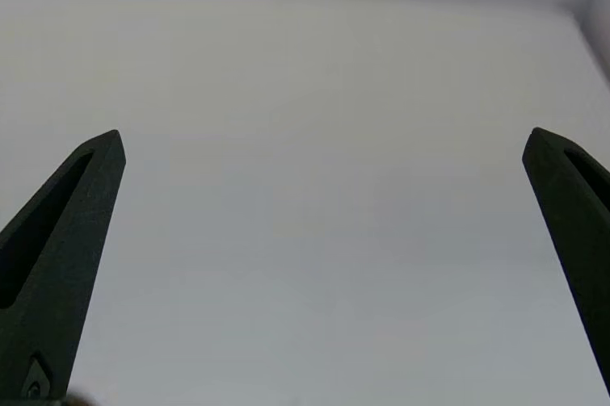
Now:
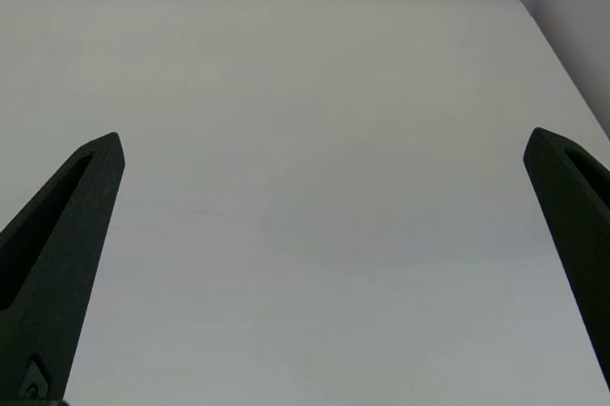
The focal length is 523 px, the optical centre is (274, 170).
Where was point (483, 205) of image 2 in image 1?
[516, 216]
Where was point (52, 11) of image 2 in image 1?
[108, 4]
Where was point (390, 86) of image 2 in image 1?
[431, 93]
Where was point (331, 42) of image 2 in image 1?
[375, 46]
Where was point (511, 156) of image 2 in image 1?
hidden
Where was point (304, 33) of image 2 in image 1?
[348, 36]
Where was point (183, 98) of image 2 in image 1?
[228, 95]
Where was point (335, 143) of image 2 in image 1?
[373, 146]
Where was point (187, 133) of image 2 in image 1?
[231, 129]
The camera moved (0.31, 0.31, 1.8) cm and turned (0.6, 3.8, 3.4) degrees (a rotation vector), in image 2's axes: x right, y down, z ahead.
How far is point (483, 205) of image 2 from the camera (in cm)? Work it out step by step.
Match in image 1: (516, 216)
Lens distortion: small
Corrected for the turn = (516, 216) rotated by (-0.6, -3.8, -3.4) degrees = (478, 207)
Parallax in x = 478 - 483 = -5 px, too small to triangulate
Estimated depth ~ 41.1 cm
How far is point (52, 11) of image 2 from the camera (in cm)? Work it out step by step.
Match in image 1: (108, 4)
Lens distortion: small
Corrected for the turn = (108, 4) rotated by (-0.6, -3.8, -3.4) degrees = (60, 17)
Parallax in x = 60 - 52 = 8 px, too small to triangulate
Estimated depth ~ 66.2 cm
